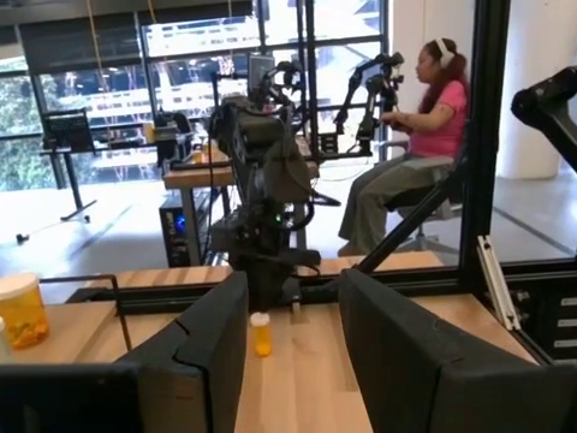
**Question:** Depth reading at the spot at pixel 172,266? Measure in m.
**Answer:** About 2.67 m.

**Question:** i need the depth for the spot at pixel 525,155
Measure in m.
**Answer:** About 4.13 m.

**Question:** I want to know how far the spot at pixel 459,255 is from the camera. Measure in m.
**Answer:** About 0.71 m.

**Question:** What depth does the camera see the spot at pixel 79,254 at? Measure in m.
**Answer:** About 3.00 m.

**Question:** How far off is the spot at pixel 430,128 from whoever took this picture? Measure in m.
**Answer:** About 2.20 m.

